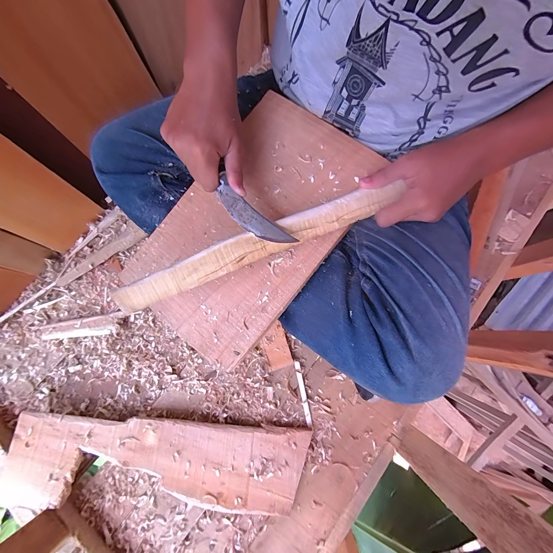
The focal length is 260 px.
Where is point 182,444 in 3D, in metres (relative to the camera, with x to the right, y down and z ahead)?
(-0.151, 0.269, 0.414)

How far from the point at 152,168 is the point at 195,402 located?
1.250ft

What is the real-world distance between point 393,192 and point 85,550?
652 millimetres

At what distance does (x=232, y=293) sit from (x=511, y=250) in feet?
1.834

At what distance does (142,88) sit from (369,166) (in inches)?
16.33

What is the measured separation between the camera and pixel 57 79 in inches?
14.05

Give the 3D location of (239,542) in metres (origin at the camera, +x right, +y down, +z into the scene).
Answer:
(-0.058, 0.417, 0.405)

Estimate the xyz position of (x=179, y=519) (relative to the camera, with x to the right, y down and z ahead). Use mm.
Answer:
(-155, 388, 413)

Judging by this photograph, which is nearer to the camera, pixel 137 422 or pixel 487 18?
pixel 487 18

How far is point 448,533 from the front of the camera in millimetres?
631

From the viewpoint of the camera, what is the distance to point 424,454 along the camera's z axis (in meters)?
0.372

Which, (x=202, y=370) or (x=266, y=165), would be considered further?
(x=202, y=370)

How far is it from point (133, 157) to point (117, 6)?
21.4 centimetres

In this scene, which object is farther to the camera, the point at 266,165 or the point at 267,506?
the point at 267,506

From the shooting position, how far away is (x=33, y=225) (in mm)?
457

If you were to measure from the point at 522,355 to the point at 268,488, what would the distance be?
0.417m

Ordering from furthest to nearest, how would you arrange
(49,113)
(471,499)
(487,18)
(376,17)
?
(49,113), (471,499), (376,17), (487,18)

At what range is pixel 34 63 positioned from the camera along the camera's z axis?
326 millimetres

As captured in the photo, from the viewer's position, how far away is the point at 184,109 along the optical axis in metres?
0.269

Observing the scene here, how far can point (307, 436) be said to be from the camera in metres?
0.428

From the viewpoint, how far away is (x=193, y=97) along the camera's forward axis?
0.868 ft

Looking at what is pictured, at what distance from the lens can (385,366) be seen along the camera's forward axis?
252 millimetres

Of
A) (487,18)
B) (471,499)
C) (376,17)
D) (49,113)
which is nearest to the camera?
(487,18)
